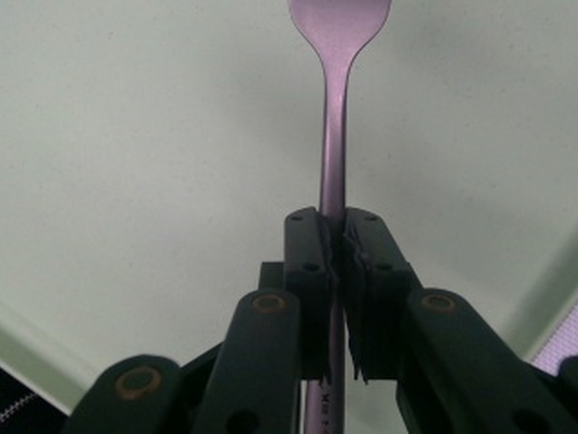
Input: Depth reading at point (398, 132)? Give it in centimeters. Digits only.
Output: 14.5
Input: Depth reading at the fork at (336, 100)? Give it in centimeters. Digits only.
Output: 9.1
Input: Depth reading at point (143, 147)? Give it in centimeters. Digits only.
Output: 16.6
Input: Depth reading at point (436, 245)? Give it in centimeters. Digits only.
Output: 14.6
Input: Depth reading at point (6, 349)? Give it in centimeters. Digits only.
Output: 18.2
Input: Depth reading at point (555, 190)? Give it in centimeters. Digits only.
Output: 13.6
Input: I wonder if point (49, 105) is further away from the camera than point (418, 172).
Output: Yes
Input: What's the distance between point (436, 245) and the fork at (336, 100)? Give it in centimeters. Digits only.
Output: 8.0
